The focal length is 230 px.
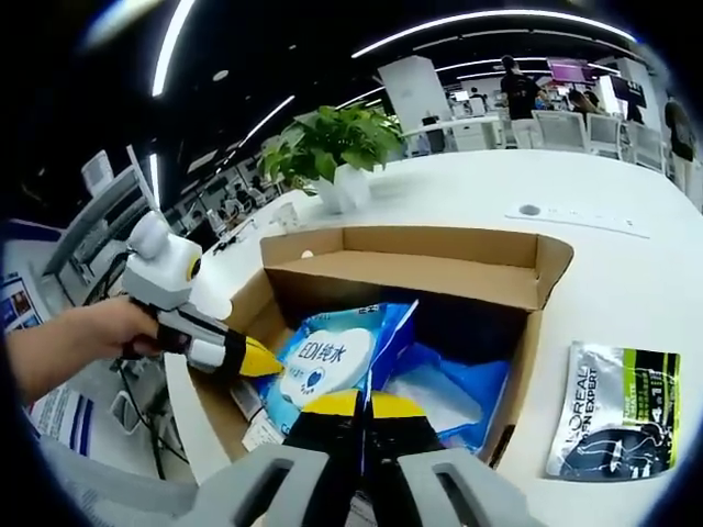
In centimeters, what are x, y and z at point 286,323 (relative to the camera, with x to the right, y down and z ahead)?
(-10.4, 5.7, 30.5)

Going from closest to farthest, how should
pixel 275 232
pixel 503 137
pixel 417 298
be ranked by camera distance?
pixel 417 298, pixel 275 232, pixel 503 137

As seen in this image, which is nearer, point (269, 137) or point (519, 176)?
point (519, 176)

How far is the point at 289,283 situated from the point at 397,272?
12.5 cm

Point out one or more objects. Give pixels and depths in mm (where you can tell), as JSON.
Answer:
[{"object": "blue wet wipes pack", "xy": [330, 357], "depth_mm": 157}, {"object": "potted plant", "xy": [335, 154], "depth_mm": 479}, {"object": "open cardboard shoe box", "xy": [516, 275]}, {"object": "table", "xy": [615, 275]}]

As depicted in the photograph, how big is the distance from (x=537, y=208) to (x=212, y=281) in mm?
896

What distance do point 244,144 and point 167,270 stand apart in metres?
6.632

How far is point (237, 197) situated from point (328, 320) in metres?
6.520

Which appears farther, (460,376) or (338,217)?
(338,217)

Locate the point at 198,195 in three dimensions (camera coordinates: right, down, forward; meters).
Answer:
(-4.332, -2.285, 4.722)

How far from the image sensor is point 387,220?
0.475 meters

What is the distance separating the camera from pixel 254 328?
0.887ft

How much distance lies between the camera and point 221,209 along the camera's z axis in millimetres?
5193

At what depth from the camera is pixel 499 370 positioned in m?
0.111

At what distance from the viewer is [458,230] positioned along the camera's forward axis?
0.259 metres

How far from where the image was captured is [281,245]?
0.989 feet

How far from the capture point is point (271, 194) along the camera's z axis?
545.9 cm

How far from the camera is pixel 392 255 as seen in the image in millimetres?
311
